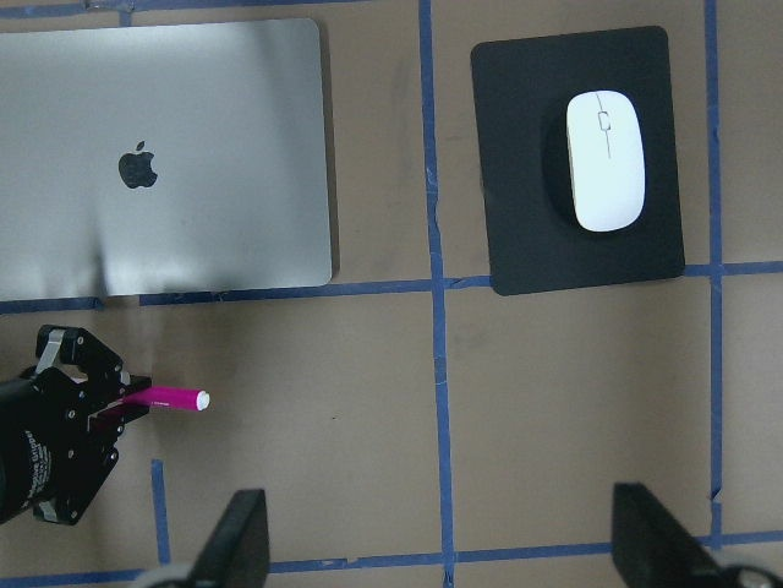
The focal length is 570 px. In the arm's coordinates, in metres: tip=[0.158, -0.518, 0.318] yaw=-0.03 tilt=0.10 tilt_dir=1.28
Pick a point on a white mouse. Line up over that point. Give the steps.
White mouse: pixel (602, 123)
Going straight down, the gripper lands at: (402, 362)
Error right in the image: about 0.158 m
Error up in the image: about 0.187 m
Image right, in the arm's axes = (cos(yaw), sin(yaw)) = (cos(-0.03), sin(-0.03)) = (1.000, -0.030)
Image up, in the arm's axes = (-sin(yaw), cos(yaw)) = (0.030, 1.000)
Move = error right * image right + error up * image up = 0.158 * (1.000, -0.030) + 0.187 * (0.030, 1.000) = (0.164, 0.182) m
Goal = tip + move = (0.158, -0.518) + (0.164, 0.182) = (0.322, -0.336) m
Length of the move = sqrt(0.164^2 + 0.182^2) = 0.245 m
Already lined up (within 0.02 m)? 0.245 >= 0.02, so no
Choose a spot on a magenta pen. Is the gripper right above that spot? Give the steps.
Magenta pen: pixel (164, 397)
Going straight down, the gripper lands at: (402, 362)
Error right in the image: about -0.181 m
Error up in the image: about -0.015 m
Image right, in the arm's axes = (cos(yaw), sin(yaw)) = (cos(-0.03), sin(-0.03)) = (1.000, -0.030)
Image up, in the arm's axes = (-sin(yaw), cos(yaw)) = (0.030, 1.000)
Move = error right * image right + error up * image up = -0.181 * (1.000, -0.030) + (-0.015) * (0.030, 1.000) = (-0.181, -0.010) m
Goal = tip + move = (0.158, -0.518) + (-0.181, -0.010) = (-0.023, -0.528) m
Length of the move = sqrt((-0.181)^2 + (-0.010)^2) = 0.181 m
Lined up (within 0.02 m)? 0.181 >= 0.02, so no
